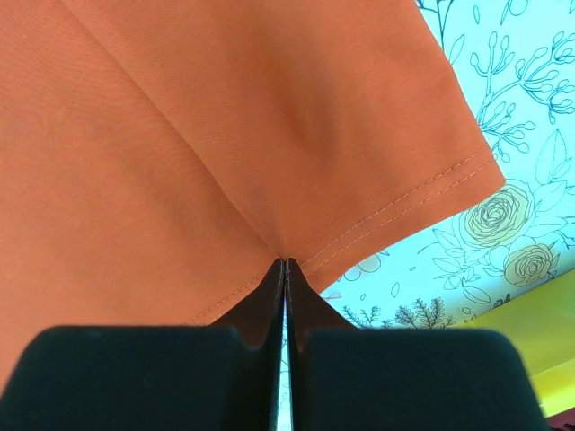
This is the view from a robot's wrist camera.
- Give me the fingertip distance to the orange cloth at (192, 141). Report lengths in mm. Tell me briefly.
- Approximately 62 mm.
